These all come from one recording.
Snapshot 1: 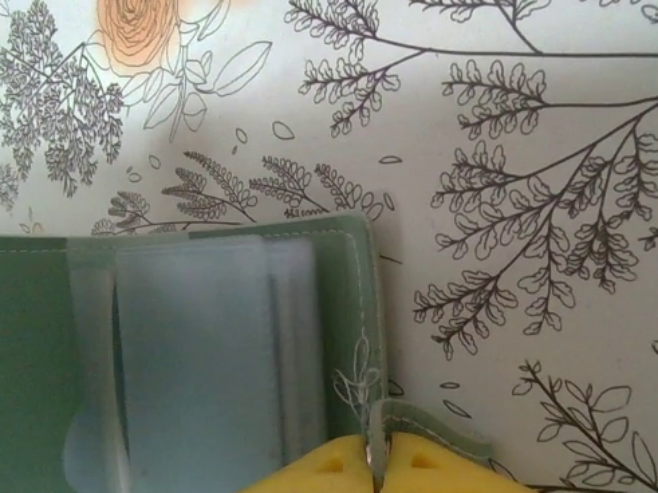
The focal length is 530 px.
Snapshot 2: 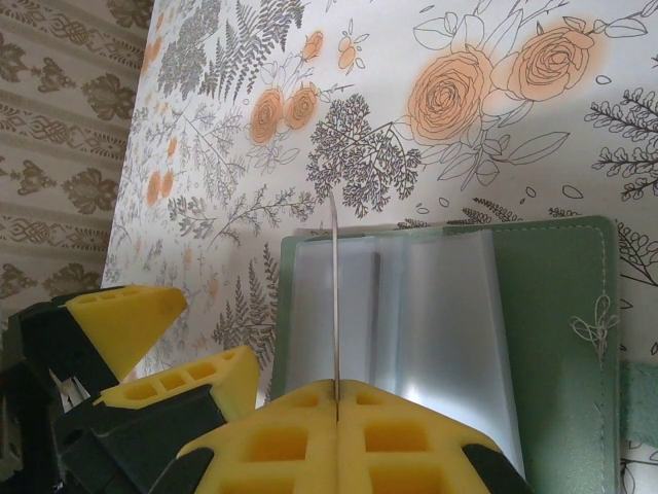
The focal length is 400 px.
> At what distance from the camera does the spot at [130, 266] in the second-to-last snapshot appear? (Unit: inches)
5
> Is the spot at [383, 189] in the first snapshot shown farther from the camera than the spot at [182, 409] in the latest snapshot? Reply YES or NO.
NO
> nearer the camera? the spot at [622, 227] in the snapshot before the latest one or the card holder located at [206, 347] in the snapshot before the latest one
spot at [622, 227] in the snapshot before the latest one
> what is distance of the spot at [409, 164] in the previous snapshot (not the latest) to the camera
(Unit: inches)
4
